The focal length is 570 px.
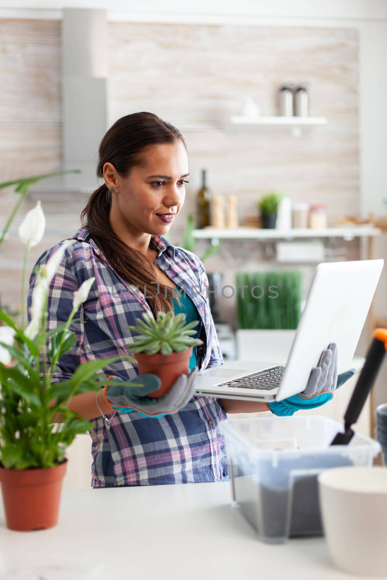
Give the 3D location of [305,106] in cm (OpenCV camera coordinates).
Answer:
(63, -103, 324)

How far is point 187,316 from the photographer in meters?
1.42

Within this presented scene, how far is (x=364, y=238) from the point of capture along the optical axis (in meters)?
3.46

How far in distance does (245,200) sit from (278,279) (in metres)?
0.55

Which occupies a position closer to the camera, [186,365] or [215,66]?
[186,365]

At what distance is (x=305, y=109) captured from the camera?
324 cm

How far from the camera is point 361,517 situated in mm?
666

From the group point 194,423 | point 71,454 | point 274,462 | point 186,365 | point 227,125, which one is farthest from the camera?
point 227,125

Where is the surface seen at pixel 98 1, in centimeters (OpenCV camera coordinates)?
(-52, -159, 316)

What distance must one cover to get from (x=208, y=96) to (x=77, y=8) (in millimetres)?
833

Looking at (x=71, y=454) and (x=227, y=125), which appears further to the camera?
(x=227, y=125)

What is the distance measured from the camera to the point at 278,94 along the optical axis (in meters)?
3.32

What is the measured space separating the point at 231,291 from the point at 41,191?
3.93ft

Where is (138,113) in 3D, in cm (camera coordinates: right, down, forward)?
(-13, -43, 141)

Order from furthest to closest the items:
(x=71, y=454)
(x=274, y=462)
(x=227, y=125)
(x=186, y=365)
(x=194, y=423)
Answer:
(x=227, y=125)
(x=71, y=454)
(x=194, y=423)
(x=186, y=365)
(x=274, y=462)

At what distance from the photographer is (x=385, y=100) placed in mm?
3445

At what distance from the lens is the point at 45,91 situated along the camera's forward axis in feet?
10.3

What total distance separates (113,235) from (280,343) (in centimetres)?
183

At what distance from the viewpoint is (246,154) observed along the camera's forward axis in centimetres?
335

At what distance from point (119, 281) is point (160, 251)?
0.80 feet

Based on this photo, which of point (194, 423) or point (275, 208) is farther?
point (275, 208)

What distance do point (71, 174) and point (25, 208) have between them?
0.38 metres

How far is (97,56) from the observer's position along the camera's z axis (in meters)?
3.05
